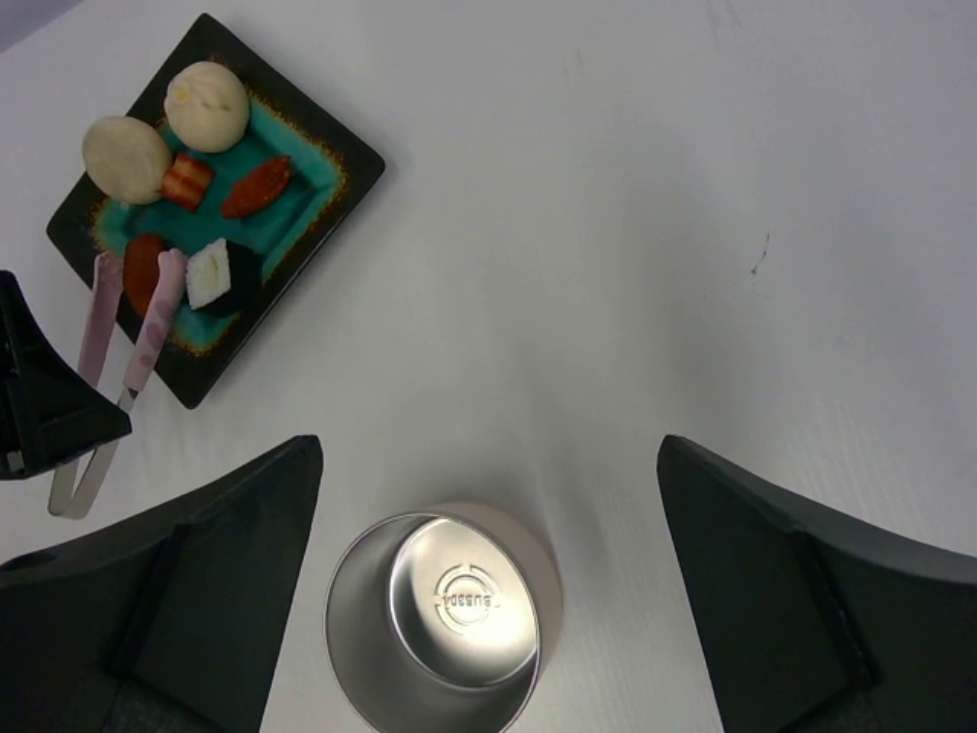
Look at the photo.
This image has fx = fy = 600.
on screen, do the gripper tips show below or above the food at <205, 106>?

below

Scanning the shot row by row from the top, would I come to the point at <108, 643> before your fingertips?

no

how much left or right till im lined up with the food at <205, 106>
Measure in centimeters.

left by 18.8 centimetres

